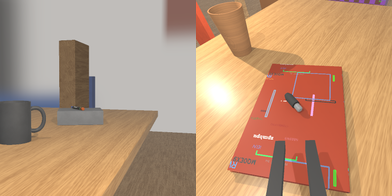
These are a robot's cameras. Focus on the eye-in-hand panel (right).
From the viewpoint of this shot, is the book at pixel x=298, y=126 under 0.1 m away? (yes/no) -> No
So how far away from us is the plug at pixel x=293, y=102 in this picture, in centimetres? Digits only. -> 24.2
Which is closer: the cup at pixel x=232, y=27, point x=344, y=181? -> point x=344, y=181
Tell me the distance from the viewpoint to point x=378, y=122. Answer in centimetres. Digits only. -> 23.2
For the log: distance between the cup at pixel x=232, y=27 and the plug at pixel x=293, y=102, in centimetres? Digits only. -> 23.3
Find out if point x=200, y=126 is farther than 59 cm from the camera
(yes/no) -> No
